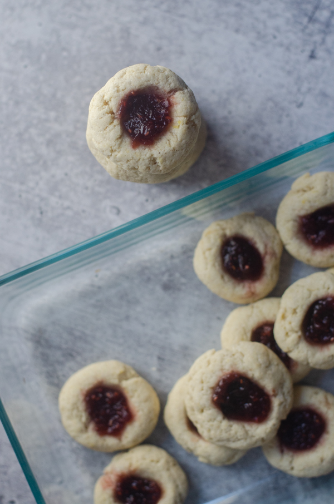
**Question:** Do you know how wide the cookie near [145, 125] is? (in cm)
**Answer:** ~5.1 centimeters.

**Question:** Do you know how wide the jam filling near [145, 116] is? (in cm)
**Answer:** ~2.3 centimeters.

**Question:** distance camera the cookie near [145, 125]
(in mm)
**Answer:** ~229 millimeters.

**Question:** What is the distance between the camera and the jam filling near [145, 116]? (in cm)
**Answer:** ~22.9 centimeters.

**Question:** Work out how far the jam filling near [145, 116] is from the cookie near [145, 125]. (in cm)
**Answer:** ~0.4 centimeters.

